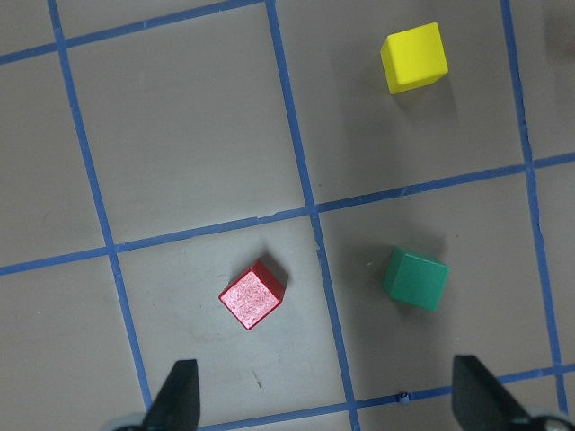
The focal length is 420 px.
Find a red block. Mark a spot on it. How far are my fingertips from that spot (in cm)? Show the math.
Where the fingertips would meet: at (322, 366), depth: about 16.0 cm
Red block: at (254, 295), depth: about 42.6 cm
Forward = object depth - fingertip depth = 42.6 - 16.0 = 26.6 cm
Right of the fingertips: about -4.8 cm
Down from the fingertips: about 2.3 cm
Total distance = sqrt(forward^2 + right^2 + down^2) = sqrt(26.6^2 + (-4.8)^2 + 2.3^2) = 27.1 cm
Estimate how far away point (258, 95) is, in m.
0.456
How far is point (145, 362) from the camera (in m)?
0.494
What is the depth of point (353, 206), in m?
0.464
